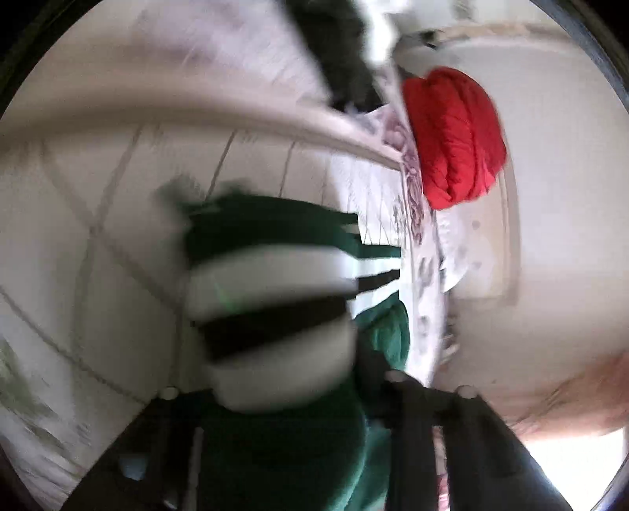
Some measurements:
[request] Please report the distance between the lens and the folded red garment at x=455, y=134. Use millimeters.
[reply] 661 millimetres
[request] Which is more close to camera, point x=450, y=324 or point x=503, y=204?
[reply] point x=503, y=204
[request] Can you see whether point x=485, y=260 or point x=178, y=156 is farther from the camera?
[reply] point x=485, y=260
